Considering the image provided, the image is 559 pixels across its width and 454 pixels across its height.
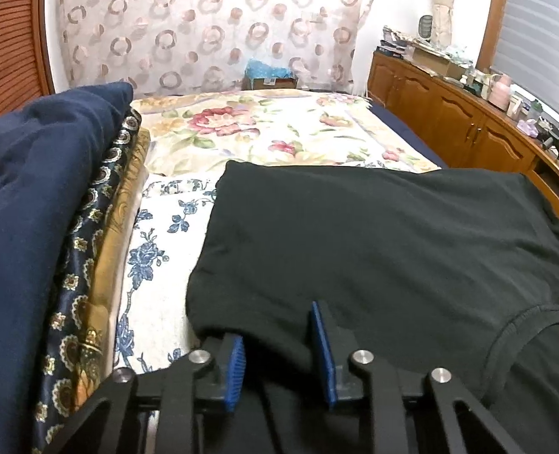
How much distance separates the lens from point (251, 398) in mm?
98

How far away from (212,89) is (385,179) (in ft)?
5.95

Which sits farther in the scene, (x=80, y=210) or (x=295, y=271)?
(x=295, y=271)

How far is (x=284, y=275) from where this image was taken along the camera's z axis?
134 mm

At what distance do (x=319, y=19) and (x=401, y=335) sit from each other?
6.646ft

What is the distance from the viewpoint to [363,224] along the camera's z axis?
0.546 feet

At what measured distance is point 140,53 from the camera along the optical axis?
1.27m

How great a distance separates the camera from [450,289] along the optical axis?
0.461 feet

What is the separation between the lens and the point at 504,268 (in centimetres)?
15.8

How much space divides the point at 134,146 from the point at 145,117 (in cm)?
94.6

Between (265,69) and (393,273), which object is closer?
(393,273)

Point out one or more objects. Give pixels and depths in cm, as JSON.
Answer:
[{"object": "floral bed", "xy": [285, 136], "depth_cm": 84.0}, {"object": "black shirt", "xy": [392, 245], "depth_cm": 15.7}]

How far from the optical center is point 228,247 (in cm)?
14.3

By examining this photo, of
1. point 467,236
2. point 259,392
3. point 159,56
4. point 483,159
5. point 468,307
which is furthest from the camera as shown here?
point 159,56

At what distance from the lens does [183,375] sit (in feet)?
0.21

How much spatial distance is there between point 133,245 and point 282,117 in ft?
3.01

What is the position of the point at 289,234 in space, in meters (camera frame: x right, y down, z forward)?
(0.006, 0.004, 0.155)

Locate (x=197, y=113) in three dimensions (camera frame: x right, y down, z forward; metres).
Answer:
(-0.334, -0.464, 0.953)
